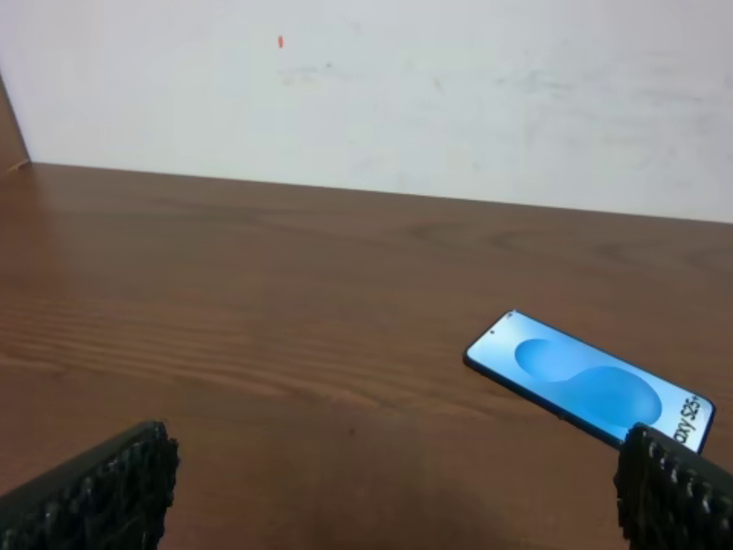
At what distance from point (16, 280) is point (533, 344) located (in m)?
0.428

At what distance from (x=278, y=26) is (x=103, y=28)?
0.651 feet

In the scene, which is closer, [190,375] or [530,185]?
[190,375]

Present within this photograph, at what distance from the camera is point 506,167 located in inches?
22.62

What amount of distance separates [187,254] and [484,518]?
0.354 meters

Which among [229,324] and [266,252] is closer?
[229,324]

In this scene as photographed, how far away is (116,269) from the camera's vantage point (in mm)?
453

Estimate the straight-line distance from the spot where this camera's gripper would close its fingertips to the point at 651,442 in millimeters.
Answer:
45

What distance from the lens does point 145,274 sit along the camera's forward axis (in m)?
0.447

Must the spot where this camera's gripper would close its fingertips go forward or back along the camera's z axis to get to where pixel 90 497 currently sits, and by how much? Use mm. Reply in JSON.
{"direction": "back", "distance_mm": 21}

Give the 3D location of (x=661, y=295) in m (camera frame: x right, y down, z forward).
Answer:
(0.269, 0.019, 0.431)

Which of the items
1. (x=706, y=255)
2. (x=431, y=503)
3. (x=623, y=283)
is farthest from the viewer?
(x=706, y=255)

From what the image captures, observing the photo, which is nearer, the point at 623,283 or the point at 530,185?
the point at 623,283

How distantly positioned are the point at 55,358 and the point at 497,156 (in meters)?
0.467

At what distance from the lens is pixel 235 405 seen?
0.320 m

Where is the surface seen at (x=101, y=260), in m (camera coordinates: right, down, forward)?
(-0.239, -0.013, 0.465)

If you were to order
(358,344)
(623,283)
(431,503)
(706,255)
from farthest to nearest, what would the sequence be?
(706,255), (623,283), (358,344), (431,503)

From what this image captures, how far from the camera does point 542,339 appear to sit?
14.34 inches

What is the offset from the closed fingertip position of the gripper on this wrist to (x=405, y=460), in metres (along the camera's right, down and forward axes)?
(0.017, 0.073, 0.190)

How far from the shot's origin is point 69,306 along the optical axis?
0.406 meters

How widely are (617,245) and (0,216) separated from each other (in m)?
0.646

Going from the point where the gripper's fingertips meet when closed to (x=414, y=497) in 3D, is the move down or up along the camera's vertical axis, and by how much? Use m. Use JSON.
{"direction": "down", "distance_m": 0.086}

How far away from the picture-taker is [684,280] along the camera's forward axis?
1.491 ft

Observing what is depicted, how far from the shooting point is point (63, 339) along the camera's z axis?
0.371 m

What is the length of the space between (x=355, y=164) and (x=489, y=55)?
194mm

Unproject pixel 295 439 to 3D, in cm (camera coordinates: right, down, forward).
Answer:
(-4.2, 9.7, 29.8)

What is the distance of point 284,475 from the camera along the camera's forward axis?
0.276 metres
